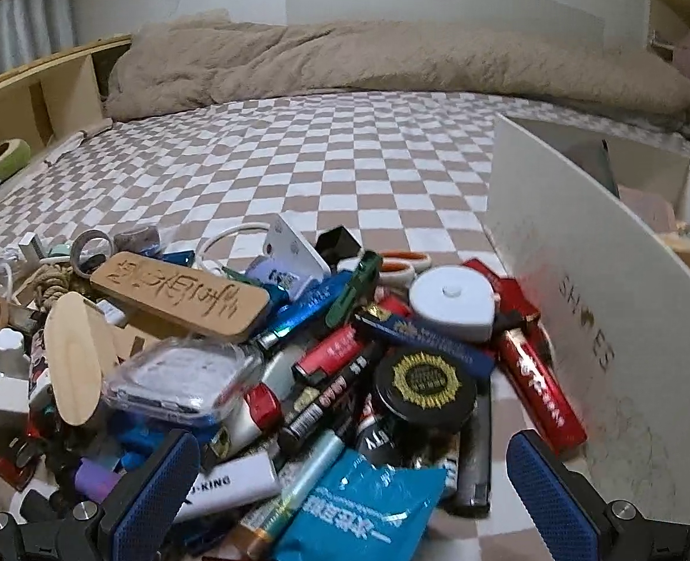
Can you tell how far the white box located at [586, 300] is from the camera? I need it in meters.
0.15 meters.
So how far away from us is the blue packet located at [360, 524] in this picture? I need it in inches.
4 inches.
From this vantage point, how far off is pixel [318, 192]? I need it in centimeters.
40 centimeters.
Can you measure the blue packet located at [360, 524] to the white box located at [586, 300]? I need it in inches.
6 inches.
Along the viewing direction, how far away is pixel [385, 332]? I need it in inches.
8 inches.
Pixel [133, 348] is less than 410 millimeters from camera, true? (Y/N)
Y.
